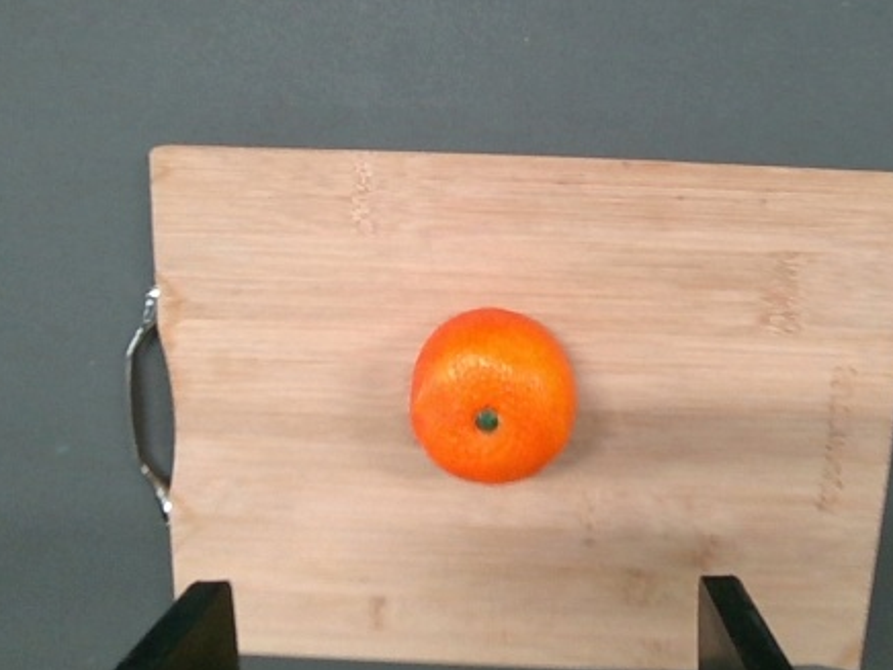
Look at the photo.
For the fingertips to be even with the board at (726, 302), the arm must advance 18.9 cm.
For the TCP to aim directly at the board, the required in-plane correction is 10.0 cm to the right and 5.8 cm up.
Relative to where the gripper currently aims, the orange lies 0.0 cm to the right and 2.6 cm up.
Depth-wise, along the approach, the orange lies in front of the fingers by 13.9 cm.
